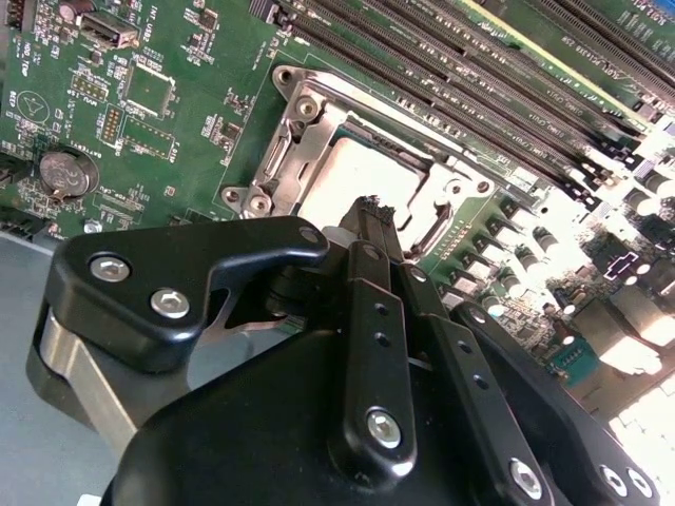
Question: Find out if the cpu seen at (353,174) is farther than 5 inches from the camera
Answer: Yep.

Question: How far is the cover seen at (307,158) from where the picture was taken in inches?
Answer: 6.6

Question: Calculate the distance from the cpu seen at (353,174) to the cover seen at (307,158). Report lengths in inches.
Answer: 0.8

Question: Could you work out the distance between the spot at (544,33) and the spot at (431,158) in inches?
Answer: 2.3

